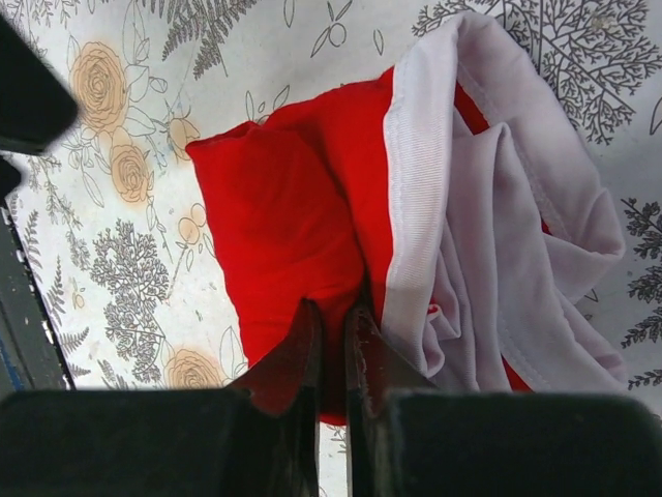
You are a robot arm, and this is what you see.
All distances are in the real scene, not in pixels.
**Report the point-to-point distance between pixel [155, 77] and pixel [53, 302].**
Roughly 15.8 centimeters

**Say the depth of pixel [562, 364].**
Roughly 11.6 centimeters

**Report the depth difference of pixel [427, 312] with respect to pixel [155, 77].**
Roughly -8.0 centimeters

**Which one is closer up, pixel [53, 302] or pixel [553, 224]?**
Pixel [553, 224]

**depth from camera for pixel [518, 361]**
Roughly 12.0 centimeters

